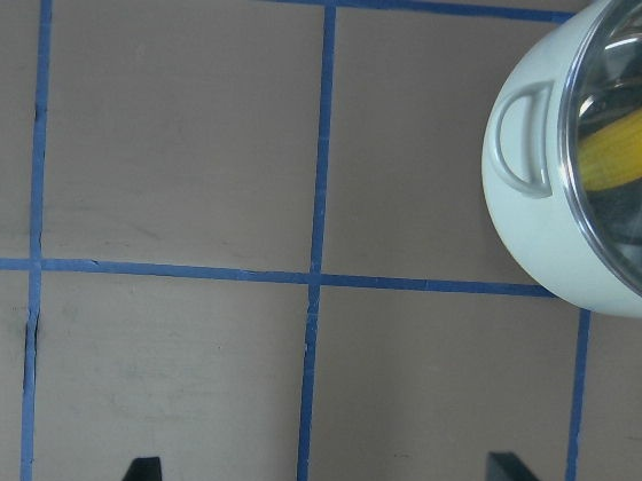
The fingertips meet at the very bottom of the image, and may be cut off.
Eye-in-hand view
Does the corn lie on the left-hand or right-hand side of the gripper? Right.
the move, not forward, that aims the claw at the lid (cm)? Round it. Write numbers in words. Right twenty-three centimetres, up eleven centimetres.
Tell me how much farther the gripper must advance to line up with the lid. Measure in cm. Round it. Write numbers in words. Twenty-four centimetres.
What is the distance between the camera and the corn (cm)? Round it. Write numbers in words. Thirty-nine centimetres.
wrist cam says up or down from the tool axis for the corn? Up.
